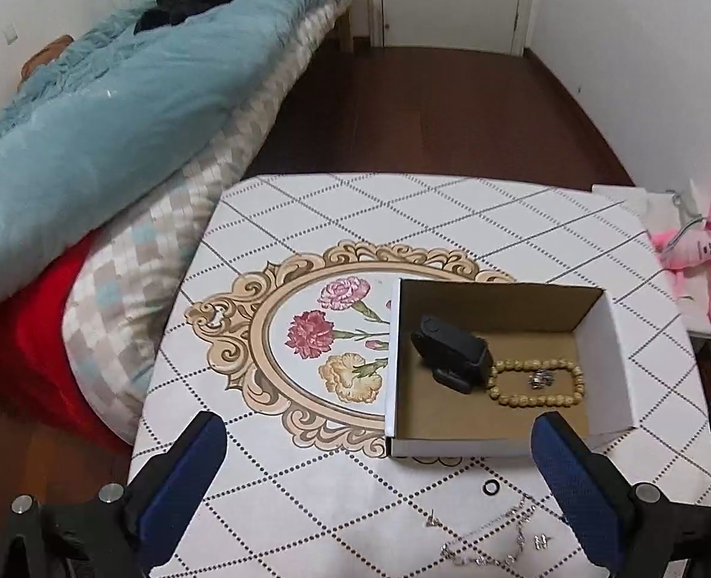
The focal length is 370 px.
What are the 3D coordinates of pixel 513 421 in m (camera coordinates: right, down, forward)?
(0.127, 0.106, 0.266)

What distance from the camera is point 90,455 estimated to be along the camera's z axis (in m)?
0.66

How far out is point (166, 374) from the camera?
0.31 m

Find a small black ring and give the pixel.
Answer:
(490, 487)

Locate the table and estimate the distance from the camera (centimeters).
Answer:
(314, 530), 23.2 centimeters

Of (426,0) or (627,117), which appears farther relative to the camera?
(426,0)

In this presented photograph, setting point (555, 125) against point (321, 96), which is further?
point (321, 96)

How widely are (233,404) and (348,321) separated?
12.7 centimetres

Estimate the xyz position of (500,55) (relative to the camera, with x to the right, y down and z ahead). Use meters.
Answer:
(0.849, -1.428, 1.797)

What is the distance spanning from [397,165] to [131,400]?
1.05 metres

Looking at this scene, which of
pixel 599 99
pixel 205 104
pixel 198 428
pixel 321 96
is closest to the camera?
pixel 198 428

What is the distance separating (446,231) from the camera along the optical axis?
38.8cm

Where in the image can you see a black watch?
[450, 351]

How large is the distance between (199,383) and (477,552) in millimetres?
272

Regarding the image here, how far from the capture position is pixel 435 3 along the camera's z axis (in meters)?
1.60

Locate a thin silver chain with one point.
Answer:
(486, 542)

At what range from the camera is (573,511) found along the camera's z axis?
0.229ft

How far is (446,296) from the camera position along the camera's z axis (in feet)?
0.91

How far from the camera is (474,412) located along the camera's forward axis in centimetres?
27.4

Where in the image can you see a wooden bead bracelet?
(537, 383)

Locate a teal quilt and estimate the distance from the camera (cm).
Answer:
(90, 137), 33.0 cm

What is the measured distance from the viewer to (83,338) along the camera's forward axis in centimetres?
31.6

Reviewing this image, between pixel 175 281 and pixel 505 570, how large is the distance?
0.45 metres
